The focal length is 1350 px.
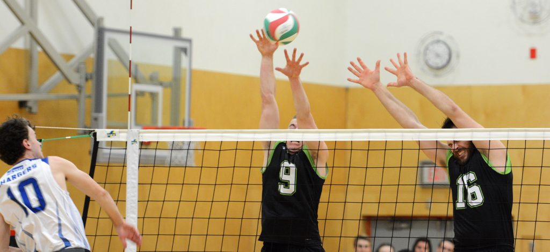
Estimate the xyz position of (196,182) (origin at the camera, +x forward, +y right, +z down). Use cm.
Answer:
(2191, -127, 92)

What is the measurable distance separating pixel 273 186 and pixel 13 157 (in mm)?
2779

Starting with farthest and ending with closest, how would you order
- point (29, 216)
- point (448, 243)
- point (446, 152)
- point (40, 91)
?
1. point (40, 91)
2. point (448, 243)
3. point (446, 152)
4. point (29, 216)

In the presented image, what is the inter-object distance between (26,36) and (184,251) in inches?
175

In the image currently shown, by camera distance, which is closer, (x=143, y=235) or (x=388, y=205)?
(x=143, y=235)

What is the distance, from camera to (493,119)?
923 inches

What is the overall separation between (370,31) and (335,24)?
80 centimetres

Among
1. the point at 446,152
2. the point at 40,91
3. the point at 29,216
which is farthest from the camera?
the point at 40,91

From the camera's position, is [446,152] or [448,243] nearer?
[446,152]

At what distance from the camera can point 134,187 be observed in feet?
35.1

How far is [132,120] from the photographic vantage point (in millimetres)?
19078

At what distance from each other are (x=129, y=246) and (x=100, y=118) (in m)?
7.86

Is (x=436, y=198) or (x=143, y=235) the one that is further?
(x=436, y=198)

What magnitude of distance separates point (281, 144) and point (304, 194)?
1.84ft

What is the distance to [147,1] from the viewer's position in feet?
69.7

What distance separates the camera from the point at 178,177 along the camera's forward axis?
2131 centimetres

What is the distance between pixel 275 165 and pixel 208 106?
1181 centimetres

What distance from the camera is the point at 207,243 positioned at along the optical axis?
22.1 m

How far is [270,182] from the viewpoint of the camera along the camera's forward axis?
35.8ft

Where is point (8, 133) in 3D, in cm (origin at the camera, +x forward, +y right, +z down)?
(860, -170, 5)

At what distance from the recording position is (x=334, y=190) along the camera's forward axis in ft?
82.8

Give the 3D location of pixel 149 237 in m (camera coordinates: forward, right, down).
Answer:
(20.73, -1.94, 1.72)

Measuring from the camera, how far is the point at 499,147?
393 inches
